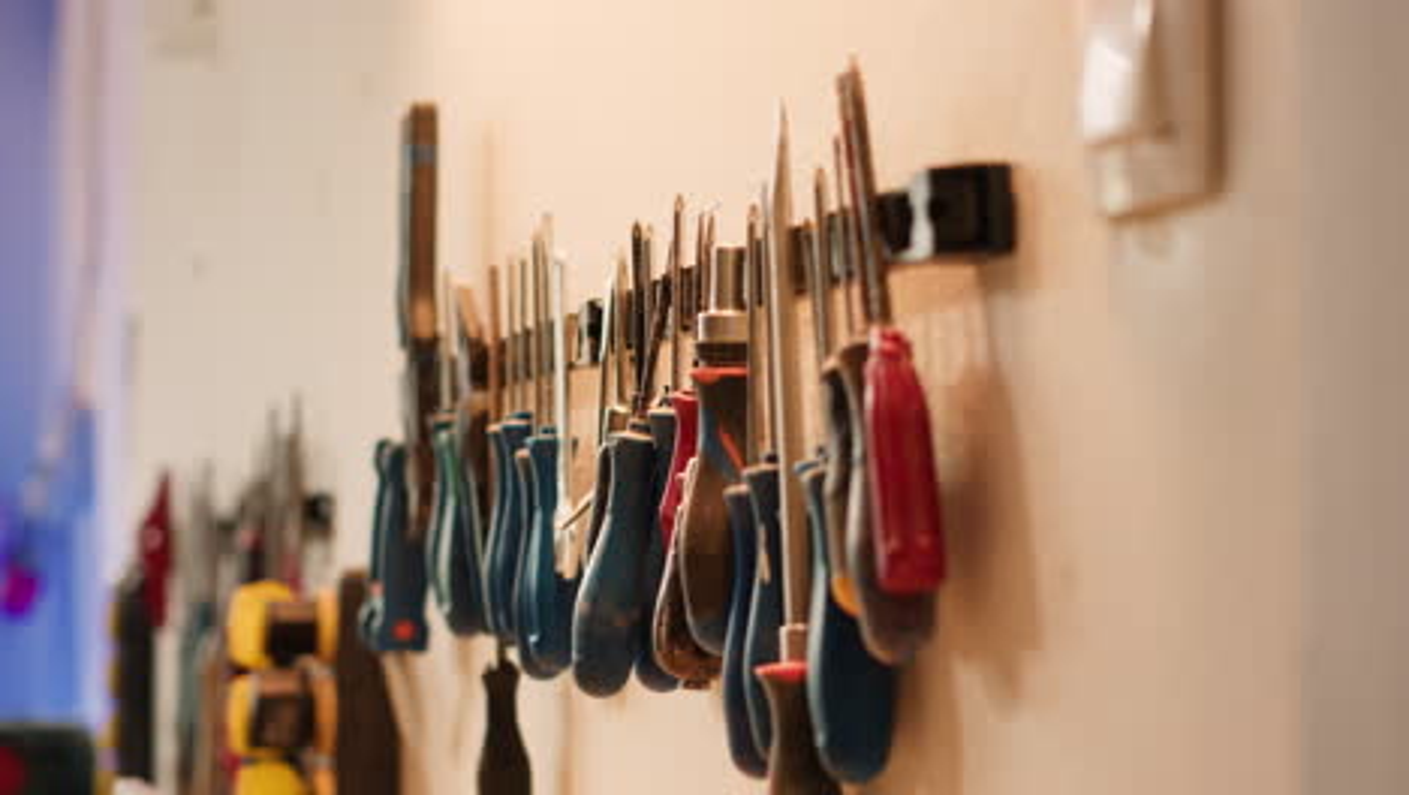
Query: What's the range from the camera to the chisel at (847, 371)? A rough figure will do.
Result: about 107 cm
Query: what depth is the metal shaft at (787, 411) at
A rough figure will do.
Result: about 116 cm
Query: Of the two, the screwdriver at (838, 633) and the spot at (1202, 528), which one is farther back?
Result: the screwdriver at (838, 633)
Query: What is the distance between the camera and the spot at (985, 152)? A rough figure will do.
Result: about 108 cm
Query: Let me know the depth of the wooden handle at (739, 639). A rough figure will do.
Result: about 118 cm
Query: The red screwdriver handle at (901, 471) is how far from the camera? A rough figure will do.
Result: about 104 cm
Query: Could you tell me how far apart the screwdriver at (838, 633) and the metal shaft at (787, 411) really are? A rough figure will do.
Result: about 11 cm
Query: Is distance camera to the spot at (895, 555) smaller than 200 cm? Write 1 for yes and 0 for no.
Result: 1
